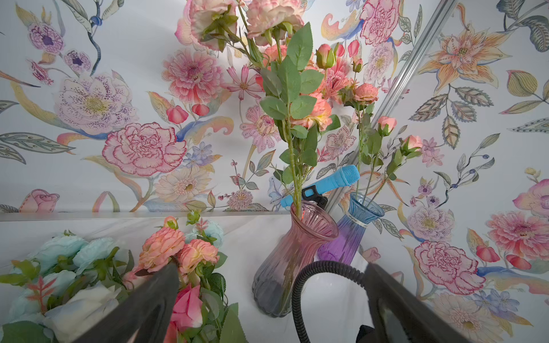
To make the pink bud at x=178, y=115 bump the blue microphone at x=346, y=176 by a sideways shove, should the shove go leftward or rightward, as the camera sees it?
rightward
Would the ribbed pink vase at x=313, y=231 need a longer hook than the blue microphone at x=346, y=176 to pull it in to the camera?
no
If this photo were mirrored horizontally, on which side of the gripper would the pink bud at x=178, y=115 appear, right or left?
right
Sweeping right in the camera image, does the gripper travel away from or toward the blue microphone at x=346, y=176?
toward
